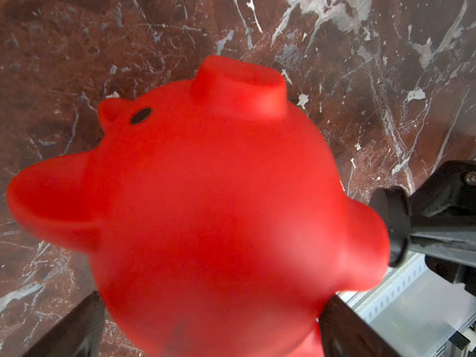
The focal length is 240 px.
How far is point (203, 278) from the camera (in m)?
0.066
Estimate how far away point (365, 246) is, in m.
0.075
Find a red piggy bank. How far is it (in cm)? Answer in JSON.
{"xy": [217, 226], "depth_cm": 6.4}
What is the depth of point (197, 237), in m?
0.065
